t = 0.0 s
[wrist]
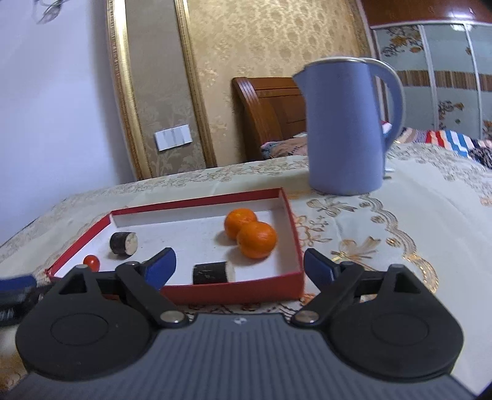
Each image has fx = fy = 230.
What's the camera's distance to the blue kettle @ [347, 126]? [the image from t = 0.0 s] Looks like 32.6 cm.
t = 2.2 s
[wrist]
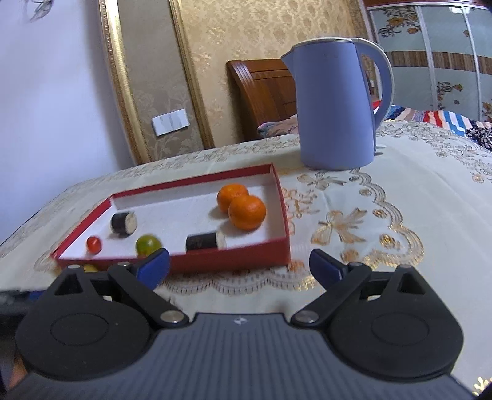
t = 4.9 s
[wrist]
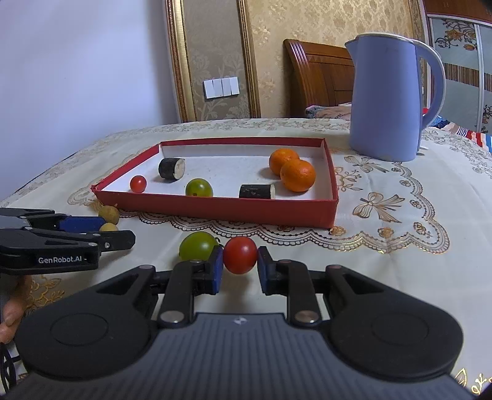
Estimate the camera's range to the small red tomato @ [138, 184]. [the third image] The depth is 31.7 cm.
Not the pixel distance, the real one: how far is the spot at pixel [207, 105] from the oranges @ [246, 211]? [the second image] Estimated: 104.5 cm.
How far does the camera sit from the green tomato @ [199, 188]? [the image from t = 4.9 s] The green tomato @ [199, 188] sits about 25.8 cm away.
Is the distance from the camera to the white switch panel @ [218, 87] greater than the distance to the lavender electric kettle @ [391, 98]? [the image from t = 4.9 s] yes
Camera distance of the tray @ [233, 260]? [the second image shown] Looks like 20.2 cm.
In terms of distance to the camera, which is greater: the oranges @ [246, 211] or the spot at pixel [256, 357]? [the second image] The oranges @ [246, 211] is more distant.
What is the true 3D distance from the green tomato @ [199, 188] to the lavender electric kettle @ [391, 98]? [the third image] approx 34.2 cm
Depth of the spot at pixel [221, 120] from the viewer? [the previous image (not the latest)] Around 122.1 cm.
